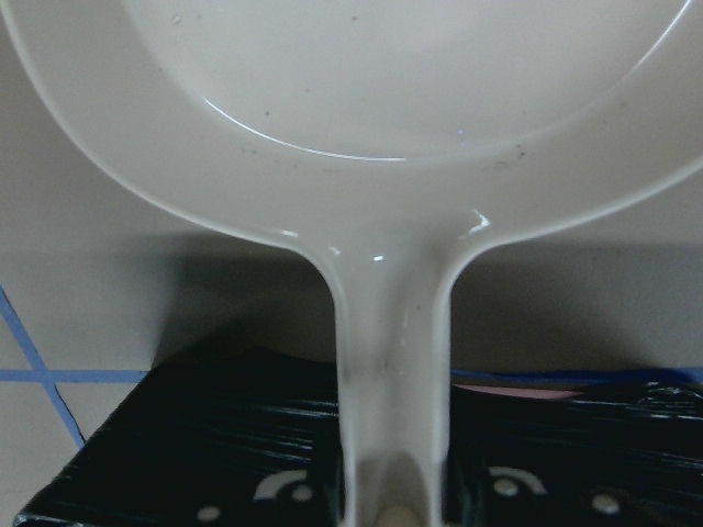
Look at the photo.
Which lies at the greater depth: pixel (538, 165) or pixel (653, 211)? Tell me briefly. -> Between pixel (653, 211) and pixel (538, 165), the one that lies farther from the camera is pixel (653, 211).
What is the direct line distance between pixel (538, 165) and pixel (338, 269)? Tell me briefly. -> A straight line from pixel (538, 165) to pixel (338, 269) would be 74 millimeters long.
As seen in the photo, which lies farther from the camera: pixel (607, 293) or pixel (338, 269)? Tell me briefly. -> Depth comparison of pixel (607, 293) and pixel (338, 269): the farther is pixel (607, 293).
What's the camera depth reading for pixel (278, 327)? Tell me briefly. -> Pixel (278, 327) appears at a camera distance of 268 millimeters.
